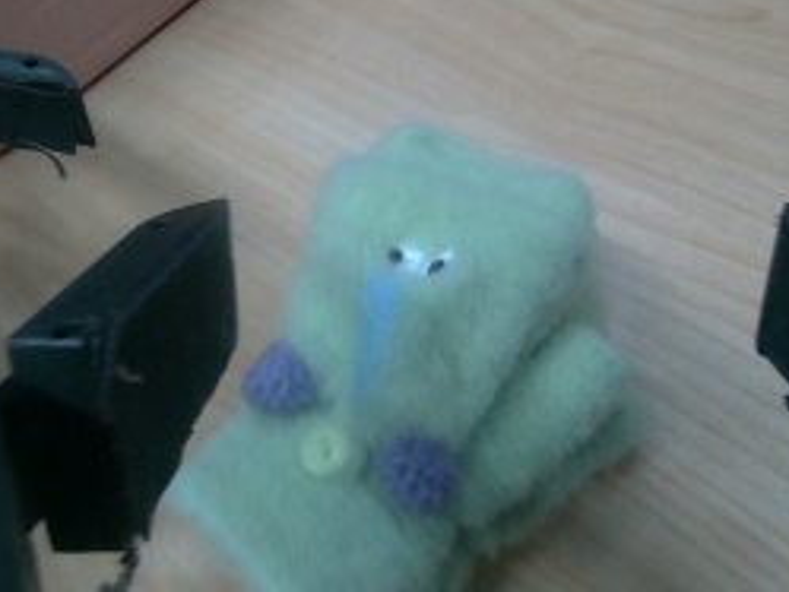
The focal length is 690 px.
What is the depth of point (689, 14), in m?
0.254
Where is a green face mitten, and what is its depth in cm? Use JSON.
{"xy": [442, 409], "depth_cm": 13.8}
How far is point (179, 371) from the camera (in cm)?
7.8
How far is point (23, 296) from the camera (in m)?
0.220
